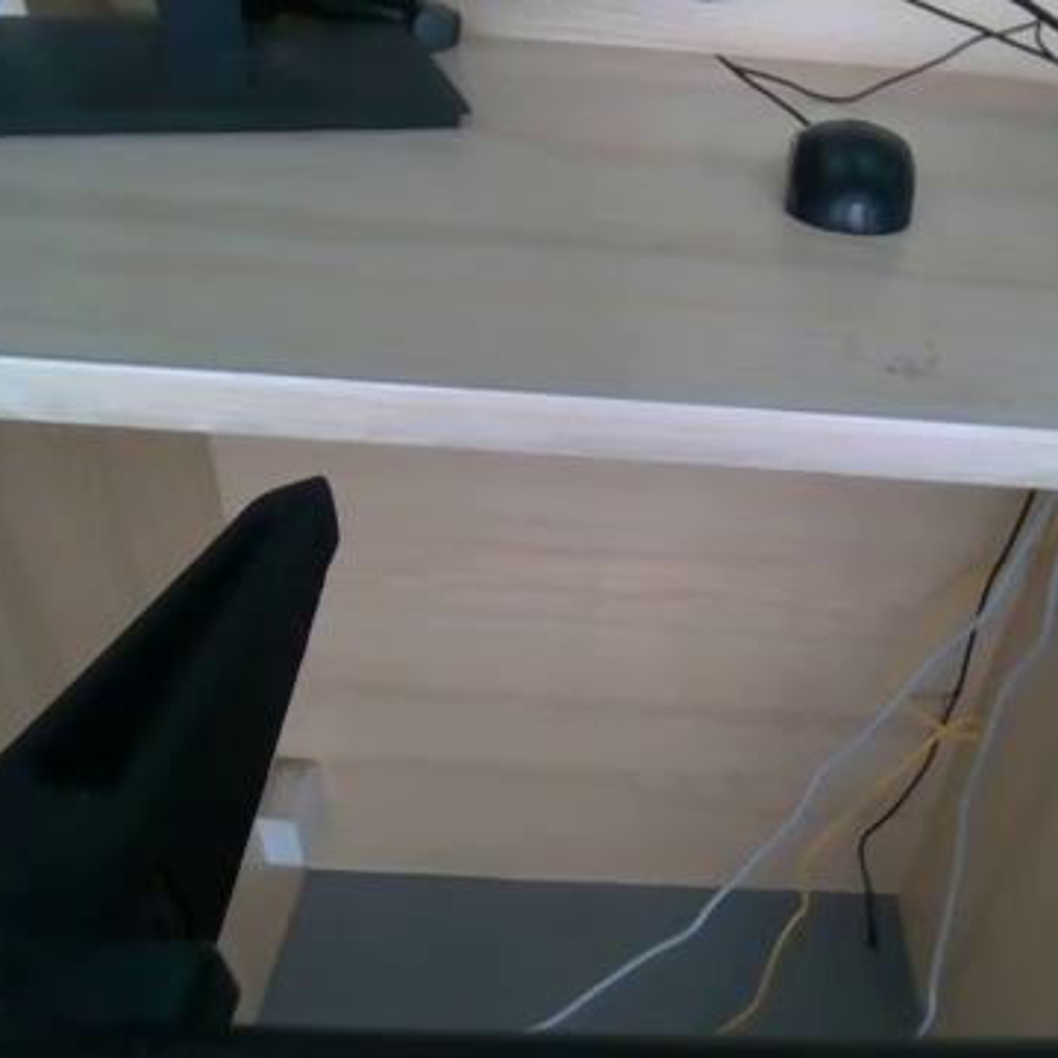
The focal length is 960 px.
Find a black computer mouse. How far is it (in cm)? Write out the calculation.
Position in the image: (853, 160)
Edges: (789, 177), (912, 177)
Apparent size = 912 - 789 = 123 px
Actual size ≈ 4.8 cm
Depth = focal length · actual size / apparent size = 960 · 4.8 / 123 = 37.5 cm
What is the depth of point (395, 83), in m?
0.447
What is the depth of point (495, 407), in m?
0.256
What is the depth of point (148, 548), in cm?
68.5
